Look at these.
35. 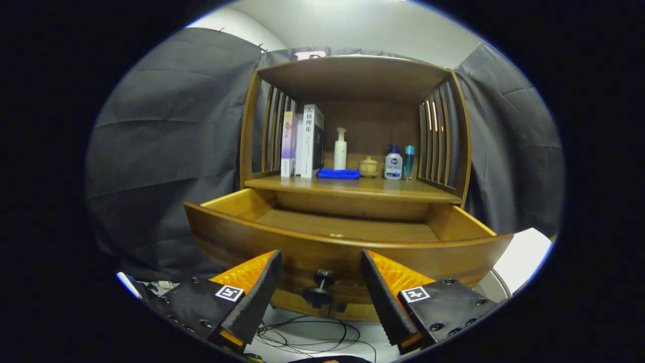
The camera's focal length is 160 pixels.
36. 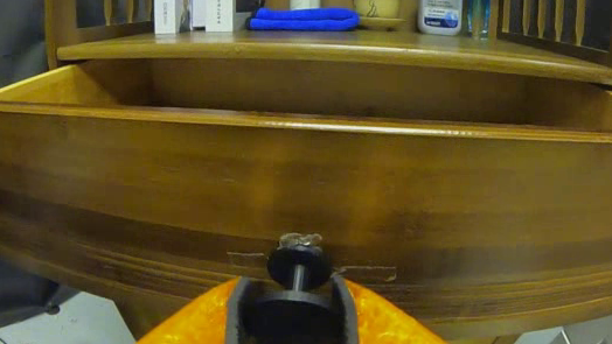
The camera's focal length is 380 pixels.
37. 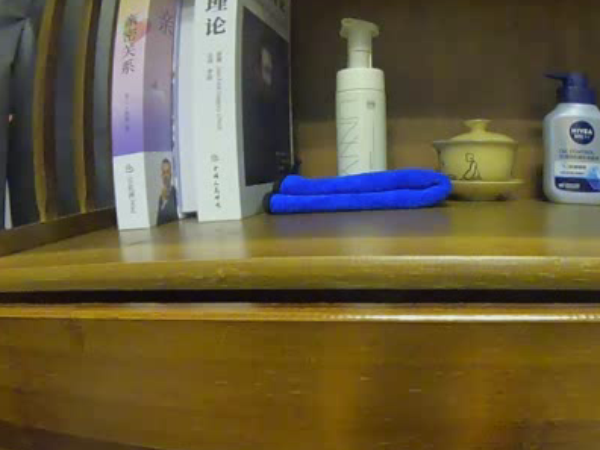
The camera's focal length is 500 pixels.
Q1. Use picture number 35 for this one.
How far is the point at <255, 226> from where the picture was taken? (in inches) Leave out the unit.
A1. 6.6

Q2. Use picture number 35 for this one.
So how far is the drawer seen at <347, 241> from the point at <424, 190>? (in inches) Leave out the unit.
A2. 12.7

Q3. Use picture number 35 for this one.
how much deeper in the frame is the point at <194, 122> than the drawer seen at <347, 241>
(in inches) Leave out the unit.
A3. 18.2

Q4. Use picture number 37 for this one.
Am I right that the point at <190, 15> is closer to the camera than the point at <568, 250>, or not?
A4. No.

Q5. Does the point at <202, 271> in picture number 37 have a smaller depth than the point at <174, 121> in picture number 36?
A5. No.

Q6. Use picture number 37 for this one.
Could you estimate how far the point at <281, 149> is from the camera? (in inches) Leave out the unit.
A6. 18.0

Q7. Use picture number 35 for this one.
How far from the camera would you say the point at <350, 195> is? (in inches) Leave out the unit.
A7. 12.8

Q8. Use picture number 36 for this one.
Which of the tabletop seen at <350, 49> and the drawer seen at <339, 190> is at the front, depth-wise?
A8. drawer

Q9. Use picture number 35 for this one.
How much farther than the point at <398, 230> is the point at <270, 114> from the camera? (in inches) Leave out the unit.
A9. 4.3

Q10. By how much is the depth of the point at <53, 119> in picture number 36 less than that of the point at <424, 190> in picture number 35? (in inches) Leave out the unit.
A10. 8.7

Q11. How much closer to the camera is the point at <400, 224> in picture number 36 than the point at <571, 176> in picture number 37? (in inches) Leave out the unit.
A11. 8.9

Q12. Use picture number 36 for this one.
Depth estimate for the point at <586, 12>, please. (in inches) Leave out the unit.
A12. 11.7

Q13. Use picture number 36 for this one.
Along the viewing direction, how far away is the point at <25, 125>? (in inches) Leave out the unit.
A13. 5.9

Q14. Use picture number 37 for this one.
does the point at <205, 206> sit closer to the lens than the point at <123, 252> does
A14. No.

